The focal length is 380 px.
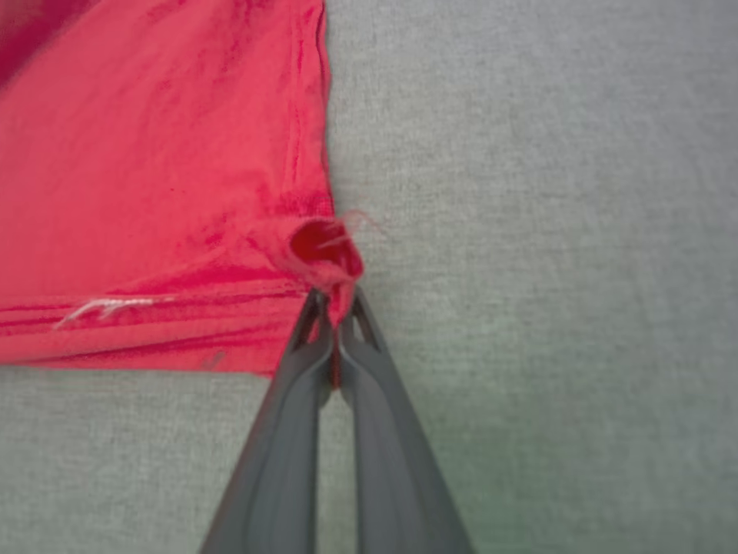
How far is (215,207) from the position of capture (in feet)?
0.474

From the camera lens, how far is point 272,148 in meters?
0.152

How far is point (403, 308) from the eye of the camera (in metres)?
0.125

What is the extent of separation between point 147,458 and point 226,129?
0.131 meters

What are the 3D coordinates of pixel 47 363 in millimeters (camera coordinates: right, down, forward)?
(-122, 33, 131)

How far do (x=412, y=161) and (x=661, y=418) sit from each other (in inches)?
4.37

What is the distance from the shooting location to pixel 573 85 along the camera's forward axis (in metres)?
0.155

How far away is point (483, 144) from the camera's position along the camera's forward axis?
5.74 inches

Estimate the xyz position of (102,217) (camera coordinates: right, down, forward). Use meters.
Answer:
(-0.113, -0.025, 0.150)

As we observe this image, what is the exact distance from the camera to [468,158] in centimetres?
14.4

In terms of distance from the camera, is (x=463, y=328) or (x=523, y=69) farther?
(x=523, y=69)

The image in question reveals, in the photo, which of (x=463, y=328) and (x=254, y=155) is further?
(x=254, y=155)

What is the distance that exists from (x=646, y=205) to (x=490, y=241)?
0.173 feet

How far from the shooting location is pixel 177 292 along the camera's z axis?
0.437ft

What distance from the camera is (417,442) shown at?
0.061 meters

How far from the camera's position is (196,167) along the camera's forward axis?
0.153 m

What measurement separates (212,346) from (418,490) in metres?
0.095

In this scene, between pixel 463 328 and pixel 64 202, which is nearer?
pixel 463 328

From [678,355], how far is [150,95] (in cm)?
22.9

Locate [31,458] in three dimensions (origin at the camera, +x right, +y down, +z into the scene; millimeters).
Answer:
(-118, 64, 119)
